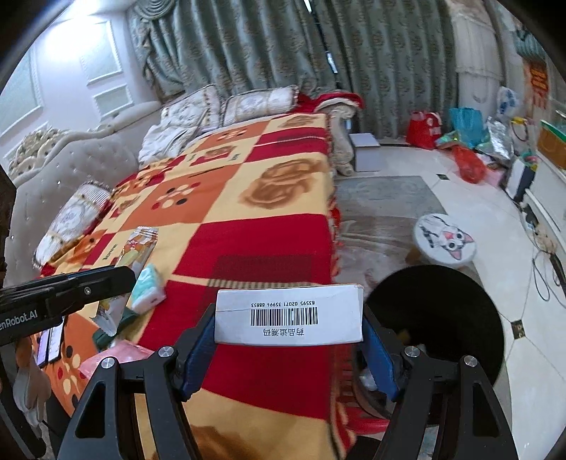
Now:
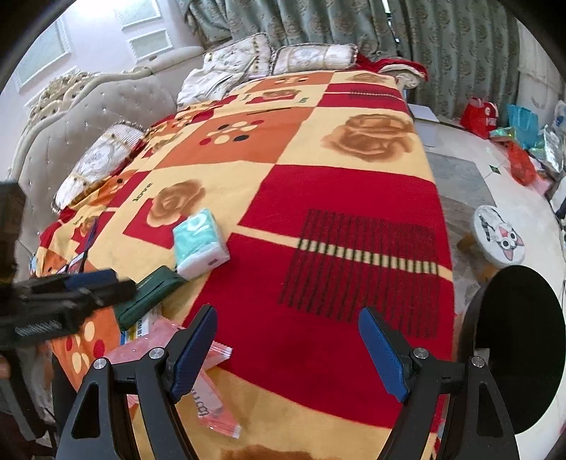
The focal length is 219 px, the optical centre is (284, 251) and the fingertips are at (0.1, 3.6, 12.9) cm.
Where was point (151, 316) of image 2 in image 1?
[117, 340]
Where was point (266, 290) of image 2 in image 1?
[187, 316]
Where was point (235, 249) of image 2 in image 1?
[170, 291]
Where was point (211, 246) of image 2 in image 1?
[151, 290]
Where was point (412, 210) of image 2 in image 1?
[297, 244]
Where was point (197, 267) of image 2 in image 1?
[144, 305]
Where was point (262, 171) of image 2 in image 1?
[192, 230]
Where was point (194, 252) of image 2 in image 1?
[141, 294]
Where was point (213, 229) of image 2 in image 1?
[153, 278]
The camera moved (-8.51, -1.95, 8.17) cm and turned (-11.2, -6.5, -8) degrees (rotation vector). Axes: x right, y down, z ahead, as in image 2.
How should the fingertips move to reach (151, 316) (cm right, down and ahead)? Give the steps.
Same point in image 1: (117, 340)
Lens distortion: too large to triangulate
Depth by eye ≈ 17.9 cm
Right of the camera ≈ -13.1 cm
Down from the camera ≈ 6.3 cm
From the fingertips = (right, down, depth) − fingertips = (-13.1, 6.3, 17.9) − (0.1, 3.6, 12.9) = (-13.2, 2.7, 5.0) cm
Is that point where the fingertips would close? no
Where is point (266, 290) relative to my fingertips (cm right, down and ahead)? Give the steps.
Same point in image 1: (187, 316)
Lens distortion: too large to triangulate
Depth by eye ≈ 19.3 cm
Right of the camera = (x − centre x) × depth ÷ focal length = (266 − 284) × 19.3 ÷ 219 = -1.6 cm
Down from the camera = (y − centre y) × depth ÷ focal length = (290 − 251) × 19.3 ÷ 219 = 3.4 cm
From the fingertips = (right, down, depth) − fingertips = (-1.6, 3.4, 19.3) − (0.1, 3.6, 12.9) = (-1.7, -0.2, 6.4) cm
Is that point where the fingertips would close? no
